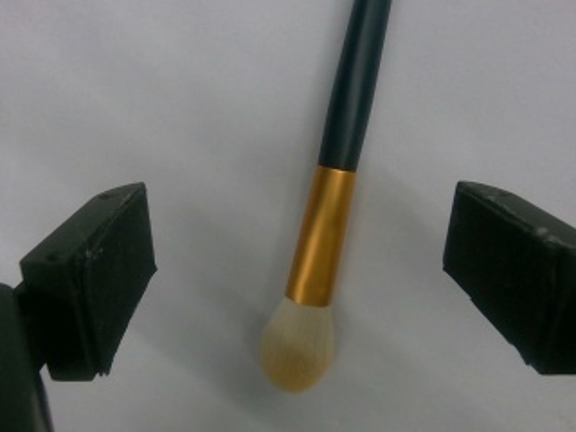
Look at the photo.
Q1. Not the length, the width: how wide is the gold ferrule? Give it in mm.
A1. 14 mm.

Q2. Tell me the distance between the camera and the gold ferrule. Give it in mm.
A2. 125 mm.

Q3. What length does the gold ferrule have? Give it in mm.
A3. 46 mm.

